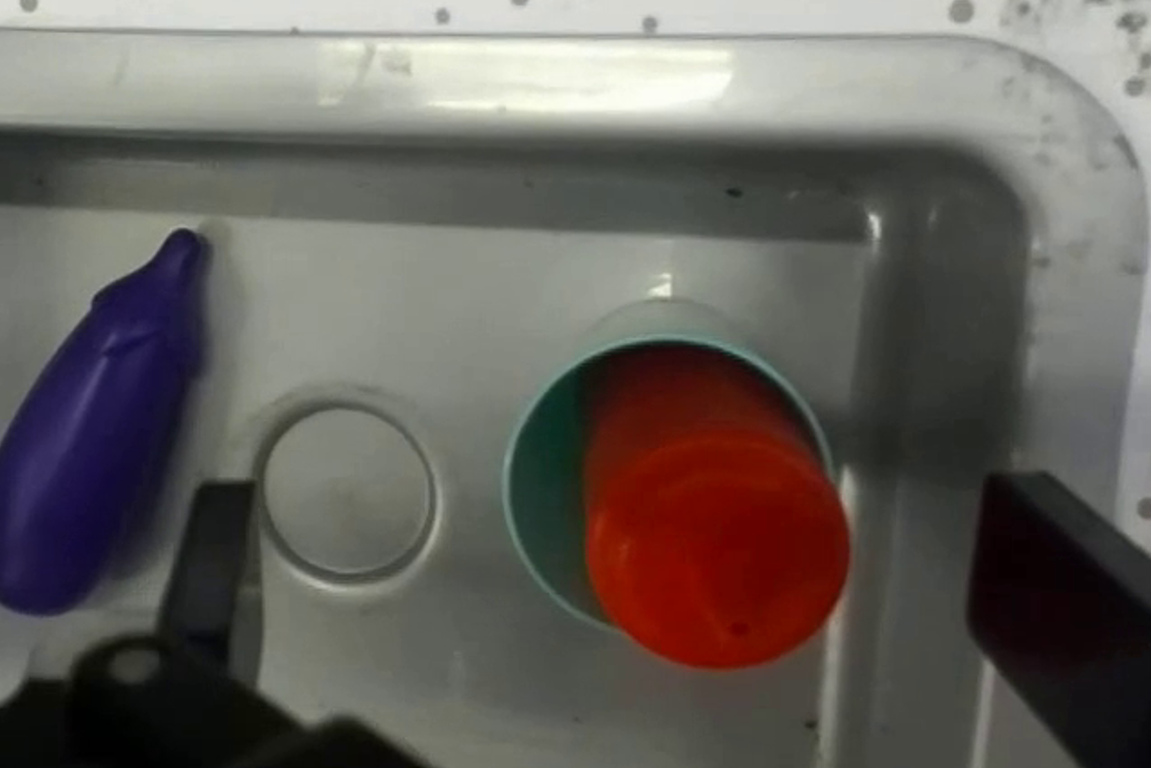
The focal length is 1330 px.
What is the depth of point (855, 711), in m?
0.25
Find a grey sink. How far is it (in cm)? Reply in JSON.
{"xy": [333, 78], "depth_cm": 19.5}
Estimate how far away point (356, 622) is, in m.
0.29
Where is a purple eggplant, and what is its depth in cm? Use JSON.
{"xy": [96, 430], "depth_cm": 27.8}
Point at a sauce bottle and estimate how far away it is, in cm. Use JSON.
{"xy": [718, 546], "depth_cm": 15.4}
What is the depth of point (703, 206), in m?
0.25
